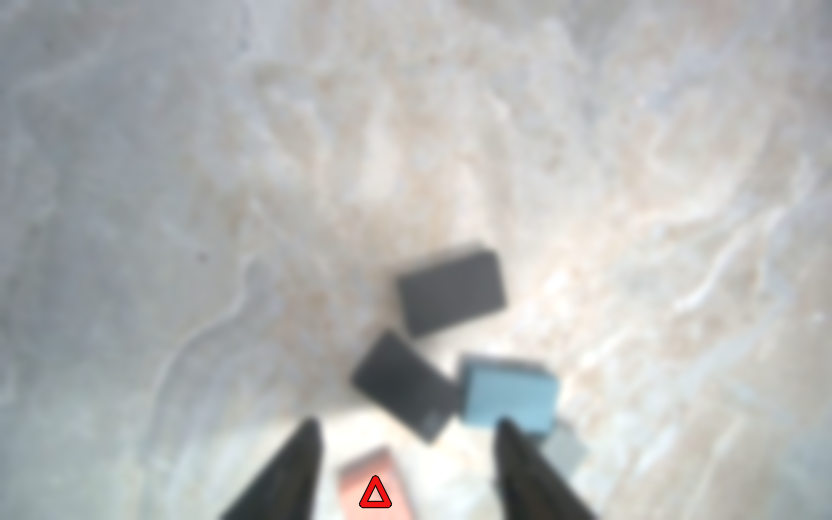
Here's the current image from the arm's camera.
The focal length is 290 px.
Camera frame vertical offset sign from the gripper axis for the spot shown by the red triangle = down
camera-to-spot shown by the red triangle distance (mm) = 123
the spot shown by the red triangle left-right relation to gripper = left
